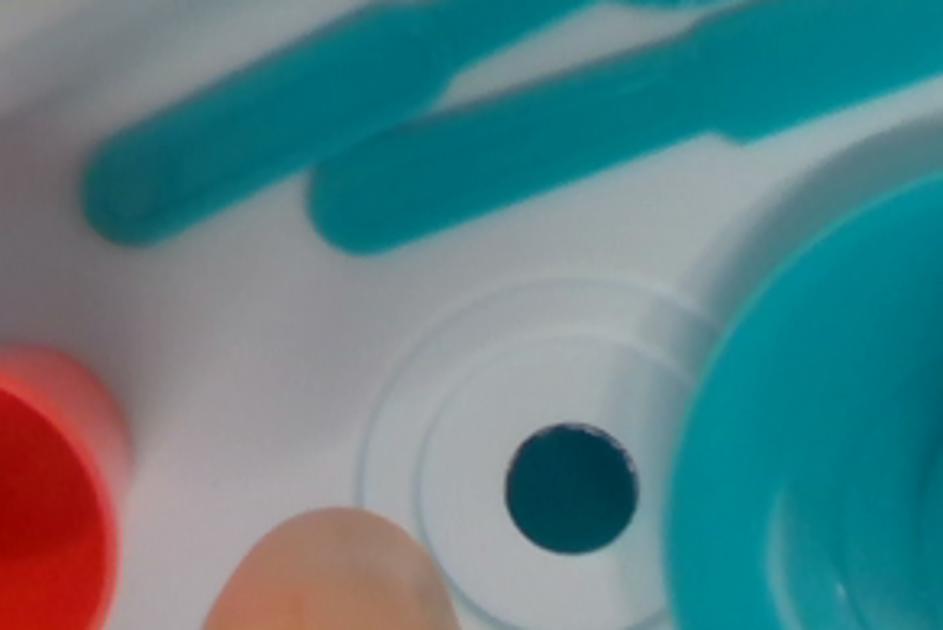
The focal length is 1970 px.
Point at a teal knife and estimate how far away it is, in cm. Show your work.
Pixel: (896, 17)
Endpoints: (686, 33), (722, 133)
Span in the image = sqrt((722 - 686)^2 + (133 - 33)^2) = 106 px
Physical span ≈ 1.4 cm
Distance from the camera = focal length * physical span / span in the image = 1970 * 1.4 / 106 = 26.0 cm
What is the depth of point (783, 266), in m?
0.253
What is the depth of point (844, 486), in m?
0.253
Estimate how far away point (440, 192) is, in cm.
26.0
